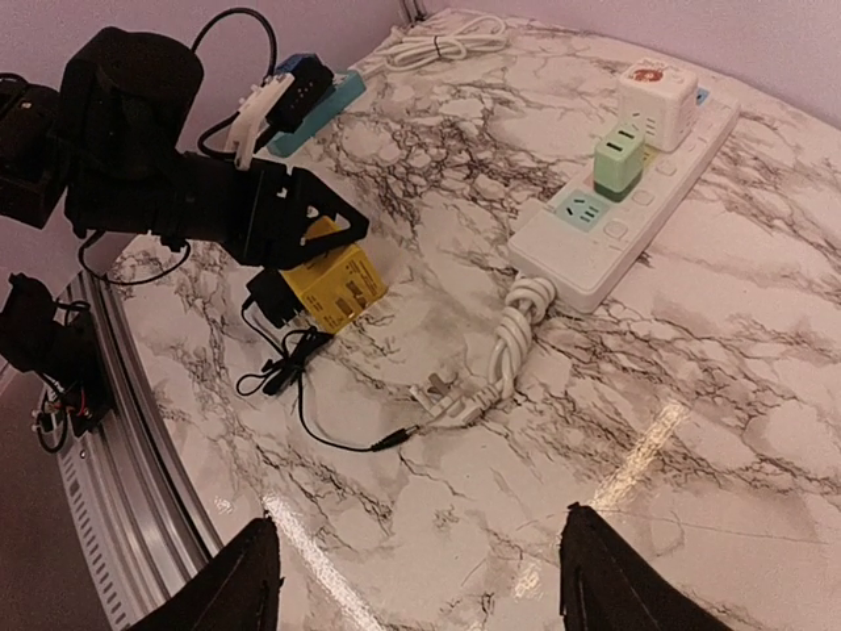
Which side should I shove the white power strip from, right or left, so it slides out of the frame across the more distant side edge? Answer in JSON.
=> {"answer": "right"}
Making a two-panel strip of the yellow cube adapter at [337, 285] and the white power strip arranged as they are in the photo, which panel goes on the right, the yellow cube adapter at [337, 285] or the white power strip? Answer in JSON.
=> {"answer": "the white power strip"}
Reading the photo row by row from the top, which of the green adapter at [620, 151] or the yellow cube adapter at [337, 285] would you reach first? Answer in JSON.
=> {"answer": "the green adapter"}
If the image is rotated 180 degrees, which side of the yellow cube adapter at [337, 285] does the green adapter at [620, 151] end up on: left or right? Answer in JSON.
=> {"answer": "left"}
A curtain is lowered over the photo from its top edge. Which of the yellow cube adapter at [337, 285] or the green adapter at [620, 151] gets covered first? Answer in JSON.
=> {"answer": "the green adapter"}
